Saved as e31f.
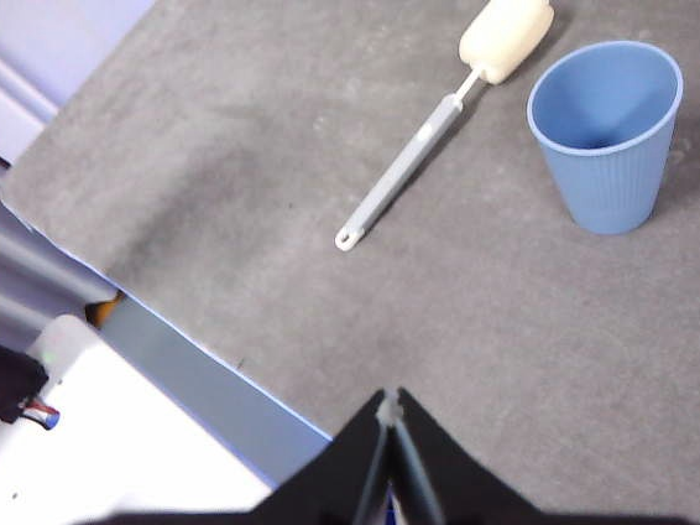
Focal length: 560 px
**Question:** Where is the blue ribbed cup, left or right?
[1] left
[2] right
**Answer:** [2]

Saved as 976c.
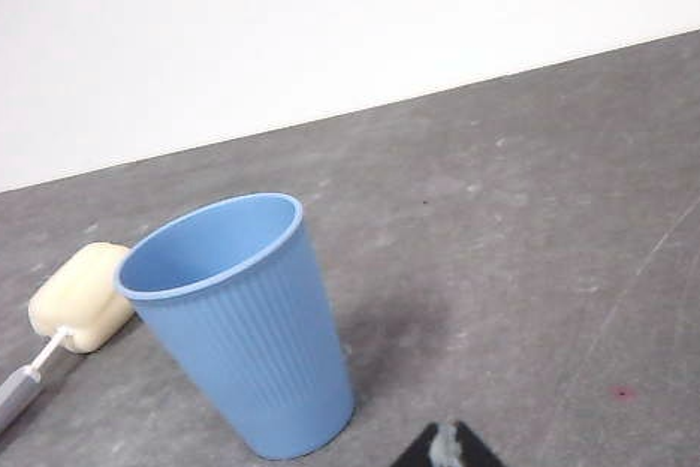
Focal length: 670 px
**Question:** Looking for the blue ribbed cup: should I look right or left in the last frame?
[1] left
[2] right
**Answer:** [1]

